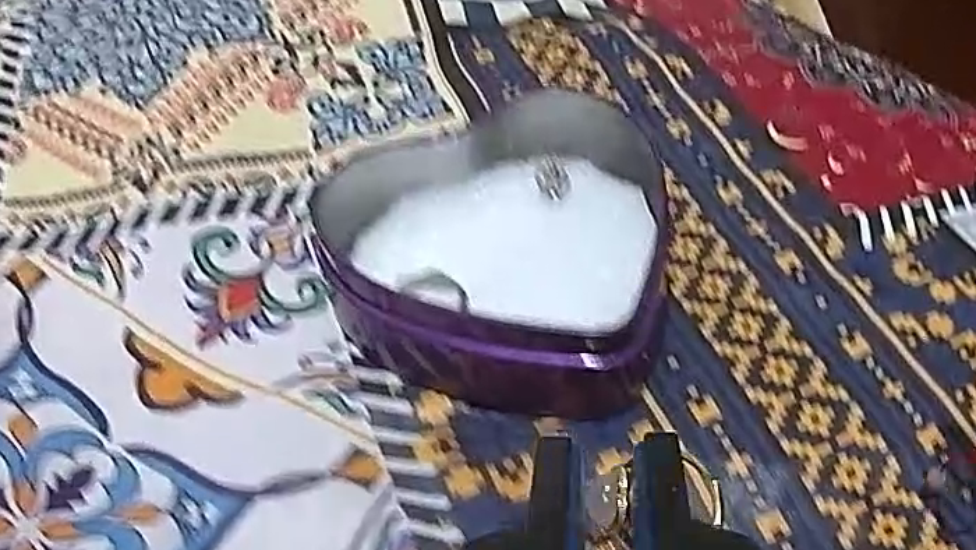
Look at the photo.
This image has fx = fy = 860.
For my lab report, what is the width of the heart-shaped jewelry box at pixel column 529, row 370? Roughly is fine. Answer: 9 cm
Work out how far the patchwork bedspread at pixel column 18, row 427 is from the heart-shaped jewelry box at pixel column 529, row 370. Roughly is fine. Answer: 14 cm
